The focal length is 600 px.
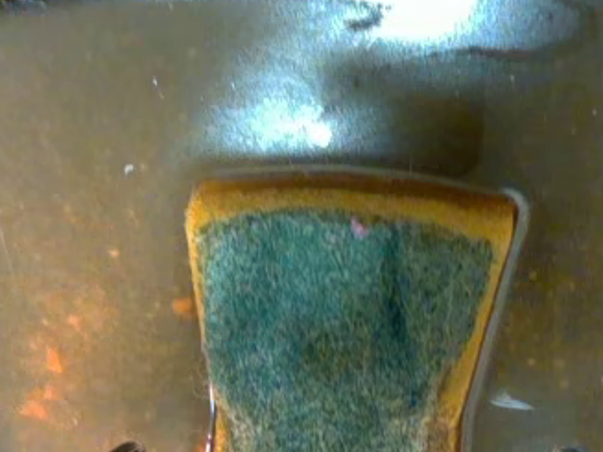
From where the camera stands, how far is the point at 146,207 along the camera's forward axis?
4.63 inches

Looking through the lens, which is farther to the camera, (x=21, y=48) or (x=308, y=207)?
(x=21, y=48)

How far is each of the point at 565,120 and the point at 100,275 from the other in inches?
3.65

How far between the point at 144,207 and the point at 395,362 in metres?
0.057

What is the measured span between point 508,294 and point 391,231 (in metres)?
0.036

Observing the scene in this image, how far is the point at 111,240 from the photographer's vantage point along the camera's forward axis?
0.120 m

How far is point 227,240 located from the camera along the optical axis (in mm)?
92

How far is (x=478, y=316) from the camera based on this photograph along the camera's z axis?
90mm

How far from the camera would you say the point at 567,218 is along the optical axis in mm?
105

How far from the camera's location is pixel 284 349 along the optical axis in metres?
0.092

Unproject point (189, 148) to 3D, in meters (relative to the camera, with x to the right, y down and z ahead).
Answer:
(-0.021, -0.014, 0.114)

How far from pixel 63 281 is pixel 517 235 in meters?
0.089

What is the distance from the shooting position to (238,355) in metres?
0.095

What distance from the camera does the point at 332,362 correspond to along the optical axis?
0.092 m

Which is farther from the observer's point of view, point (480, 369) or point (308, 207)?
point (480, 369)

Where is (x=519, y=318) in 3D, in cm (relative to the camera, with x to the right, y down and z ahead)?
(4.2, 1.8, 11.0)

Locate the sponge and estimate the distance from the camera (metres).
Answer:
[353,371], 0.092 metres
